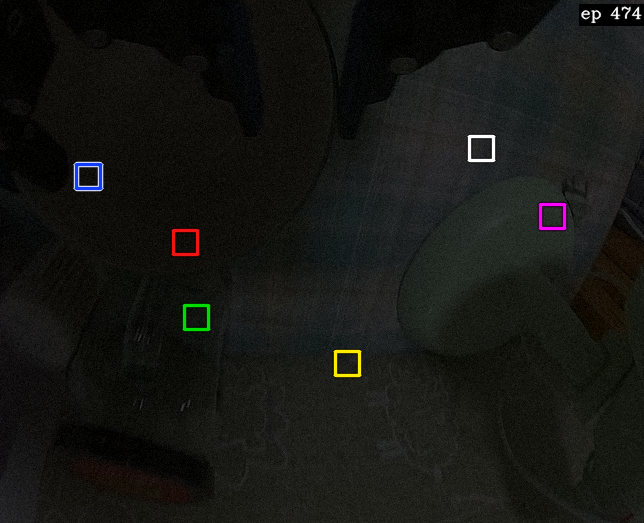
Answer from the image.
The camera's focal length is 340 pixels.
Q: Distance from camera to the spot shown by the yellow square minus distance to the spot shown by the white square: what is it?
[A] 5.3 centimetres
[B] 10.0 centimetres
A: [B] 10.0 centimetres
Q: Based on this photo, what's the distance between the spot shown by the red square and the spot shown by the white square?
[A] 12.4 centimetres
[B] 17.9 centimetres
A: [B] 17.9 centimetres
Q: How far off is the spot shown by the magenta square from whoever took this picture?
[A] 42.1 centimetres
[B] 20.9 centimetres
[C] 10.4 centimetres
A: [B] 20.9 centimetres
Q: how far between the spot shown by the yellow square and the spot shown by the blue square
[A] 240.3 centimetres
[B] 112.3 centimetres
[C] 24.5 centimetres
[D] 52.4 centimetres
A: [C] 24.5 centimetres
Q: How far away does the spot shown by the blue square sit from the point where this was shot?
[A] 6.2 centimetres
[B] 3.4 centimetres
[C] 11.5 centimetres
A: [C] 11.5 centimetres
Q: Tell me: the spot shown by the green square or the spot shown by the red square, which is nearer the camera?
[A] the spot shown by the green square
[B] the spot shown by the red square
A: [B] the spot shown by the red square
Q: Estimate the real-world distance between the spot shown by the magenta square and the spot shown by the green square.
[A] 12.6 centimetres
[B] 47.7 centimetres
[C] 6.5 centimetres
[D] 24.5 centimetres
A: [D] 24.5 centimetres
